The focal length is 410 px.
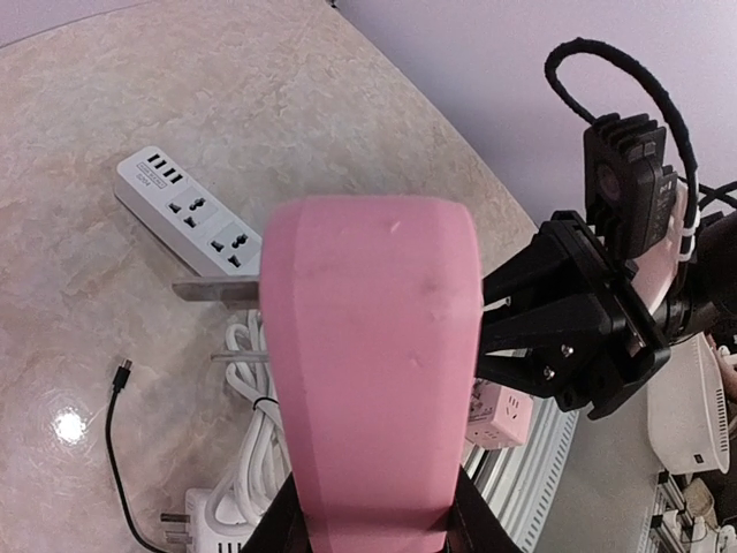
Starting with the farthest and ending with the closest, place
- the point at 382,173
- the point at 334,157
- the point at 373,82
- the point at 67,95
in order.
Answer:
the point at 373,82, the point at 382,173, the point at 334,157, the point at 67,95

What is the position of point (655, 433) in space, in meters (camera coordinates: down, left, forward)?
(0.328, -0.600, 0.663)

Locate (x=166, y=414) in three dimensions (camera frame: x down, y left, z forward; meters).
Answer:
(0.104, 0.154, 0.271)

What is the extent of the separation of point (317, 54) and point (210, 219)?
0.387 m

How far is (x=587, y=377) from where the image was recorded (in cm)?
17.4

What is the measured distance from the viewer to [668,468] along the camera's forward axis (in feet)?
2.176

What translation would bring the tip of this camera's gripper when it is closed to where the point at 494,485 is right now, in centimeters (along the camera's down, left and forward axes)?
(19.1, -14.4, 32.2)

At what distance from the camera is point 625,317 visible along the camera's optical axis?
161 mm

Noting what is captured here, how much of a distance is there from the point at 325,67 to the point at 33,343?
0.523 meters

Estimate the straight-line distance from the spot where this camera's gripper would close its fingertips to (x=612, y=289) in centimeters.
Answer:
14.2

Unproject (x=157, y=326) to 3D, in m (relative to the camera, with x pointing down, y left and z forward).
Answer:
(0.039, 0.169, 0.293)

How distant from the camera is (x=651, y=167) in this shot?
0.358 feet

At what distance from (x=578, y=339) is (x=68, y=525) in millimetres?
336

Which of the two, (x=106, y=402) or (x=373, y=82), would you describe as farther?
(x=373, y=82)

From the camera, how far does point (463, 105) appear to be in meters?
0.730

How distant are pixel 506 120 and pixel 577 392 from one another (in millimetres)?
645

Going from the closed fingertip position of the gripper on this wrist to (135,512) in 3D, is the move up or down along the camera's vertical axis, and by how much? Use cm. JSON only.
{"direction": "down", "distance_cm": 11.8}

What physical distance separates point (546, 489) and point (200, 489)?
0.431m

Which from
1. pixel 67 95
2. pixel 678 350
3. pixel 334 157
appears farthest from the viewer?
pixel 678 350

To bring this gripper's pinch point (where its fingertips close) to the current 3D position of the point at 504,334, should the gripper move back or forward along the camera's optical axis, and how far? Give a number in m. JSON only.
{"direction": "forward", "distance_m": 0.072}

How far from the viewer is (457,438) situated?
6.5cm

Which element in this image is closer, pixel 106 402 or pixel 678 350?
pixel 106 402

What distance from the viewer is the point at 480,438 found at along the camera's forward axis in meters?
0.403

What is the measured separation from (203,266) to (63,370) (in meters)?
0.140

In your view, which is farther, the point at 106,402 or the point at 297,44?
the point at 297,44

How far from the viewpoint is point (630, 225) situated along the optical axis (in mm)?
126

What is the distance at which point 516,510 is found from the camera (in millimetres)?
418
